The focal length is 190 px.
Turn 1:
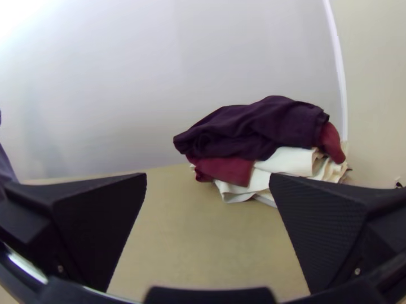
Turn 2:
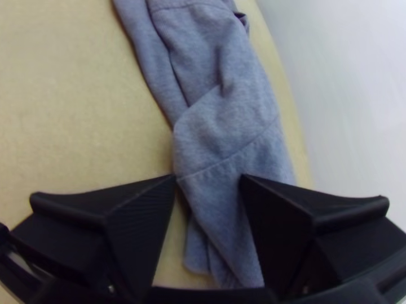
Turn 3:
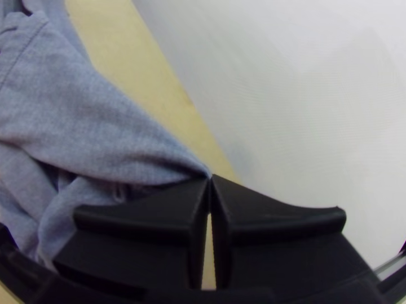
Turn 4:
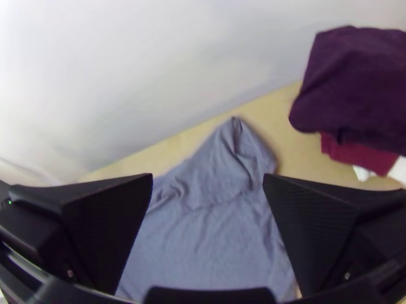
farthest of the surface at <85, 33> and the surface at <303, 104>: The surface at <85, 33>.
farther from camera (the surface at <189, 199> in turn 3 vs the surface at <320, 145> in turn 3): The surface at <320, 145> in turn 3.
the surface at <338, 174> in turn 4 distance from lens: 263 mm.
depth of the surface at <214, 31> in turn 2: 131 mm.
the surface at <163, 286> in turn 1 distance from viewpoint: 191 mm.
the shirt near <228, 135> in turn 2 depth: 106 mm.
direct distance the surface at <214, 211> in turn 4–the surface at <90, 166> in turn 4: 667 mm.
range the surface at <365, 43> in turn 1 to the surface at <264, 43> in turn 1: 371 mm.
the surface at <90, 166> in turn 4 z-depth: 774 mm.
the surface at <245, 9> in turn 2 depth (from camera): 363 mm.
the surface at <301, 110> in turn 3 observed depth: 332 mm.
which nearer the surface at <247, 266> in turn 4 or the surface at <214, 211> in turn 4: The surface at <247, 266> in turn 4.
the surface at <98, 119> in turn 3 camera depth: 120 mm.
